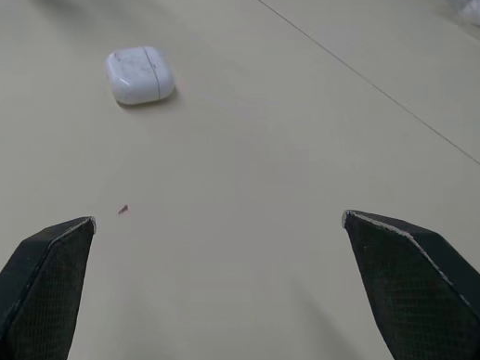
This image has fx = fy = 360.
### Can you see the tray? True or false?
False

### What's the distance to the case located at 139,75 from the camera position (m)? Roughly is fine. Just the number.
0.24

